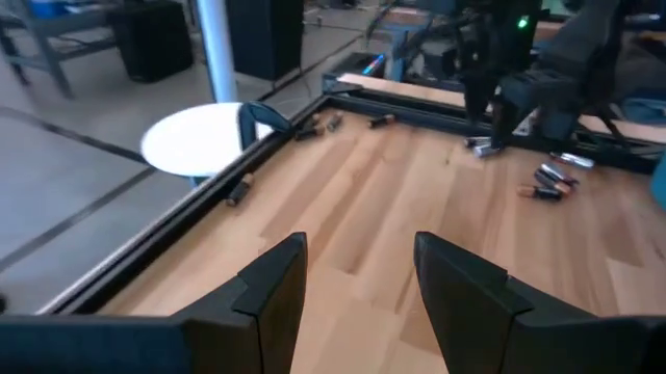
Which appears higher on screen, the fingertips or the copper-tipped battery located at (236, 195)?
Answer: In the image, the copper-tipped battery located at (236, 195) appears higher than the fingertips.
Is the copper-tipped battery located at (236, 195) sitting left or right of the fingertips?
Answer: For the copper-tipped battery located at (236, 195), it's left.
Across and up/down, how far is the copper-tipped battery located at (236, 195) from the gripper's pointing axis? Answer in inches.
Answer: It's 4.9 in to the left and 3.3 in down.
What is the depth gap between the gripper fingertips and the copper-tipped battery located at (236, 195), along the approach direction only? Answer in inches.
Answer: Around 10.5 in to go.
